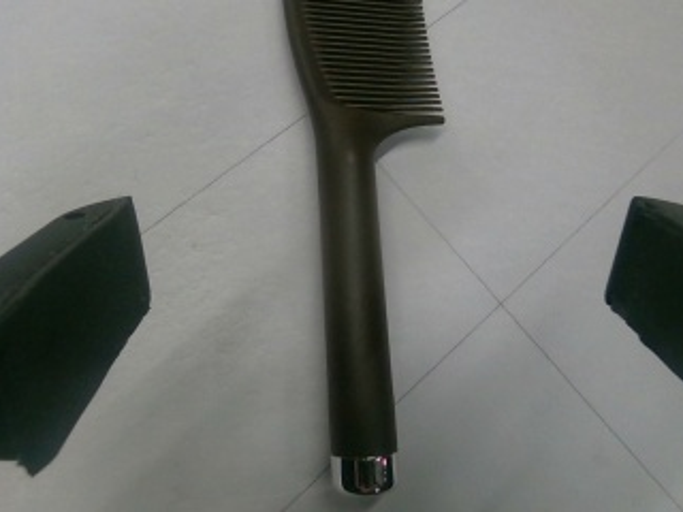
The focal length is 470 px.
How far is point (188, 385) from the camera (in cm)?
14.1
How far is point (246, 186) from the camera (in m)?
0.155
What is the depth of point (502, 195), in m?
0.164
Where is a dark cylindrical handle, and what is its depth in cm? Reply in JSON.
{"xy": [361, 400], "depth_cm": 13.3}
